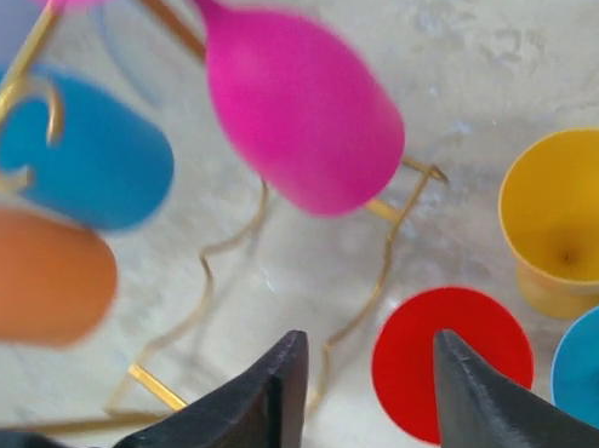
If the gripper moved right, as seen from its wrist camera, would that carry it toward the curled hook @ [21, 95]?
no
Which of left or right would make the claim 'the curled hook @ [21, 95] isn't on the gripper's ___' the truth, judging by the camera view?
right
